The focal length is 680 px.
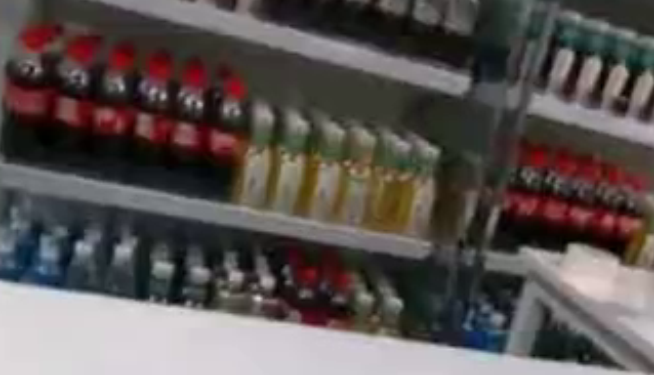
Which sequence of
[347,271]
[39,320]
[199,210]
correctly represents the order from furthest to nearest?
[347,271] → [199,210] → [39,320]

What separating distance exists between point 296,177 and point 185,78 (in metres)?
0.287

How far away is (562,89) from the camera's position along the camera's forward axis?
1.539m

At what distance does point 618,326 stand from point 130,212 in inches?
41.38

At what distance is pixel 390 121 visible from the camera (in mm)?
1746

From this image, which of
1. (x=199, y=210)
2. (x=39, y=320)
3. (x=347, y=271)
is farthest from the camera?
(x=347, y=271)

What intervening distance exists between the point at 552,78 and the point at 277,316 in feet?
2.631

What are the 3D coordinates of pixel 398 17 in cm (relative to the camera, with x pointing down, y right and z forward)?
(-34.6, 15.0, 142.3)

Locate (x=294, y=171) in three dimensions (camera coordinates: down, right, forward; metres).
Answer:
(-0.030, -0.064, 1.398)

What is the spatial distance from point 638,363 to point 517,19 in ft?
2.276

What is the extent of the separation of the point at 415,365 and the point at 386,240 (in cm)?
77.8

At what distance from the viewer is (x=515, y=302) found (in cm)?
161.5

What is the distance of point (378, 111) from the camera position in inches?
68.29

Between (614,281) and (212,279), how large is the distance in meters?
0.811

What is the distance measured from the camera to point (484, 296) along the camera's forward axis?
1.631 meters

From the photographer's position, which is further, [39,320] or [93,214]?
[93,214]

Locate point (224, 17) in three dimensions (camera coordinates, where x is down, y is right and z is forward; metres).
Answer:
(-0.315, -0.189, 1.319)

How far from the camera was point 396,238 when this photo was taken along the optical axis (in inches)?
56.62

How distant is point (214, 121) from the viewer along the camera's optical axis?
136.3 cm

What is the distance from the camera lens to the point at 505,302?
5.285 feet

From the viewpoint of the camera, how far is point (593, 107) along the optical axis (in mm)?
1555

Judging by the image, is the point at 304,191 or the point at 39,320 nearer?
the point at 39,320
